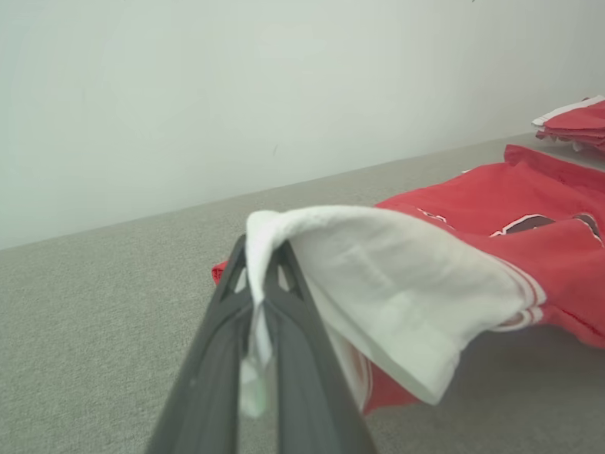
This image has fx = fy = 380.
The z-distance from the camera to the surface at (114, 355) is 24 cm.
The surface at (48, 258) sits 34 cm from the camera.
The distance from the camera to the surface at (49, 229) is 53 cm.
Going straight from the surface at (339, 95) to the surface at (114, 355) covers 55 cm.
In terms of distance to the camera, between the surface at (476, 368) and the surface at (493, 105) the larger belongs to the surface at (493, 105).
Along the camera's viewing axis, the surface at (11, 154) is 47 cm out.
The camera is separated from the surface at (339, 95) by 65 cm.
